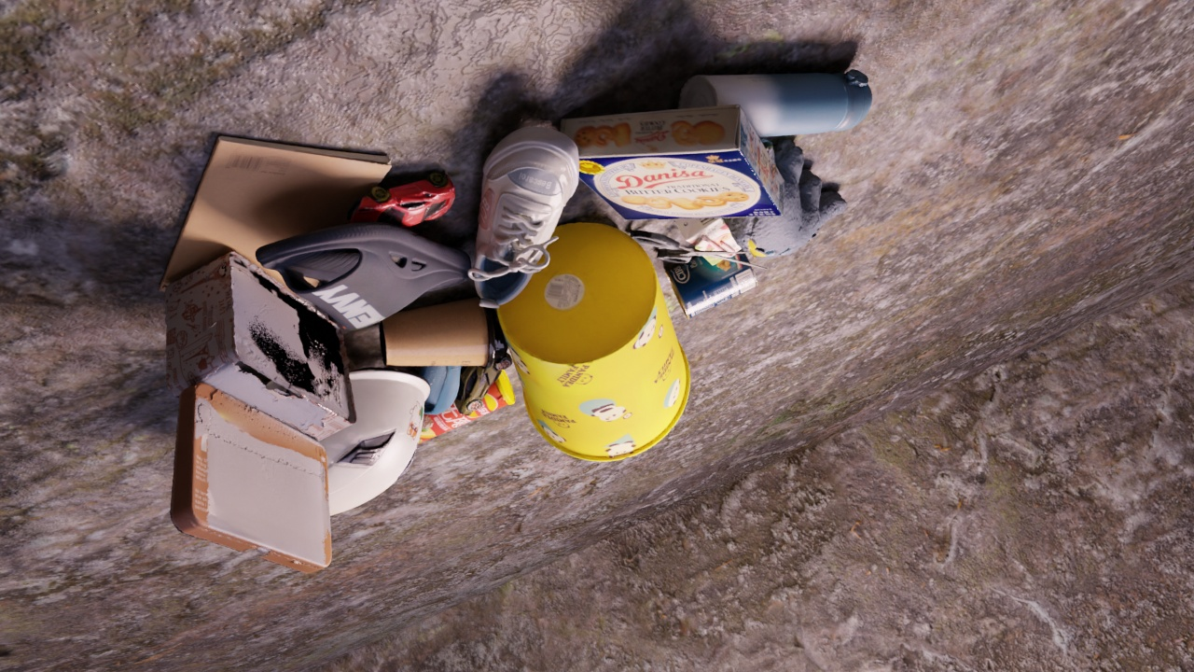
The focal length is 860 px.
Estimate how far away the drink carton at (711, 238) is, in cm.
110.5
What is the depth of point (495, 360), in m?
1.120
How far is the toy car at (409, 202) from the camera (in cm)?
80.8
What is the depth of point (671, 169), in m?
0.833
